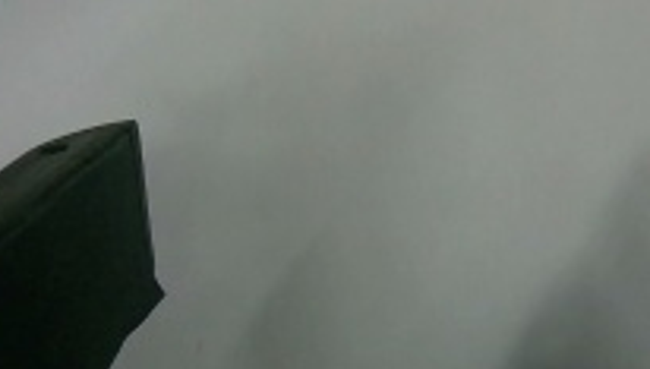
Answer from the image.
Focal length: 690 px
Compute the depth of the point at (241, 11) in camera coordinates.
The camera is 14.6 centimeters from the point at (241, 11).
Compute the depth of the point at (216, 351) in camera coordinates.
The camera is 12.2 centimeters from the point at (216, 351).
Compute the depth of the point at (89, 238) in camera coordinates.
The camera is 8.2 centimeters from the point at (89, 238).
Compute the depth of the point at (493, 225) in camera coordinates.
The camera is 12.8 centimeters from the point at (493, 225).
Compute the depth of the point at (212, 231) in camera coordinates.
The camera is 12.9 centimeters from the point at (212, 231).
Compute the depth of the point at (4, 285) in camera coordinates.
The camera is 7.0 centimeters from the point at (4, 285).
